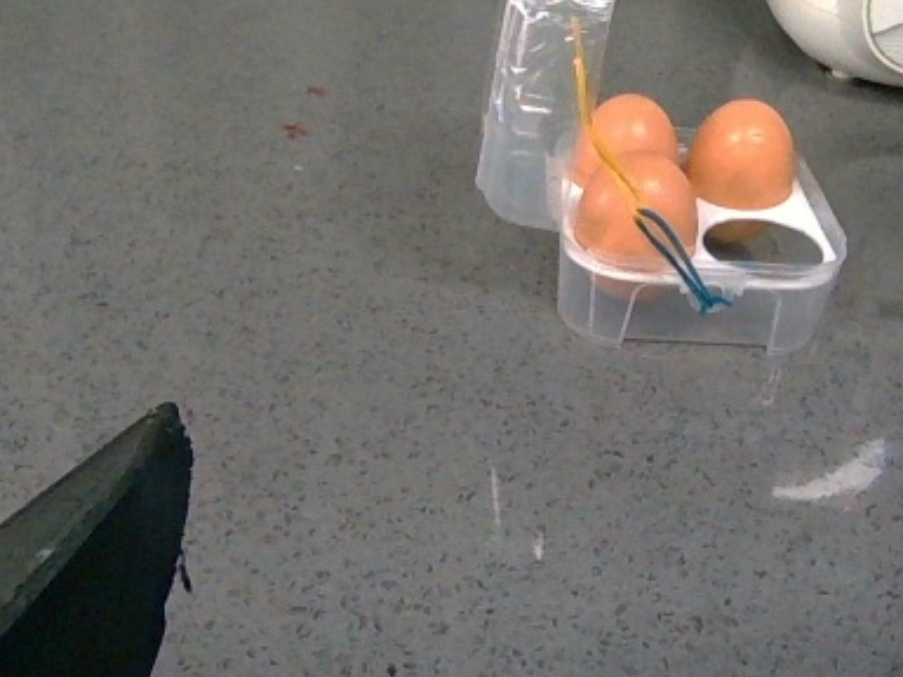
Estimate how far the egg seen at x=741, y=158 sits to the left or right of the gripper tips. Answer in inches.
3.4 in right

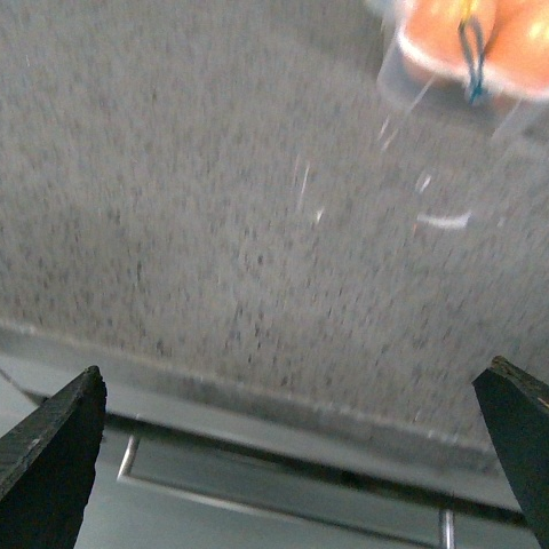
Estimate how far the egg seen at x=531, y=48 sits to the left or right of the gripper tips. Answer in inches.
5.3 in right

